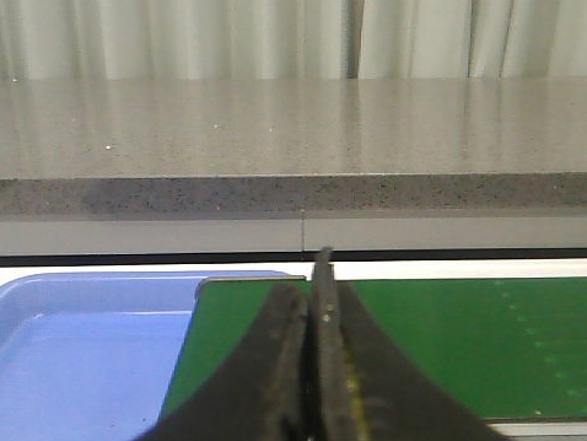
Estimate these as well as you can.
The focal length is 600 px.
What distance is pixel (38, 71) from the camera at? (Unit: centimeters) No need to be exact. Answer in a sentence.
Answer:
The range from the camera to pixel (38, 71) is 118 cm.
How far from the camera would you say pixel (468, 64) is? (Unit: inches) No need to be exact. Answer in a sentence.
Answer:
The depth of pixel (468, 64) is 47 in.
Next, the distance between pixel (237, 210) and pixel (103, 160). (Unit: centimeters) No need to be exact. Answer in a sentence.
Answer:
The direct distance between pixel (237, 210) and pixel (103, 160) works out to 16 cm.
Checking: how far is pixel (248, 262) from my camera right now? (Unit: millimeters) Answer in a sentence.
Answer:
Looking through the camera, pixel (248, 262) is about 639 mm away.
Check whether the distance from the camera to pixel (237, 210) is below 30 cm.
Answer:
No
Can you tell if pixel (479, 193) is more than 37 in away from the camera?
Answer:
No
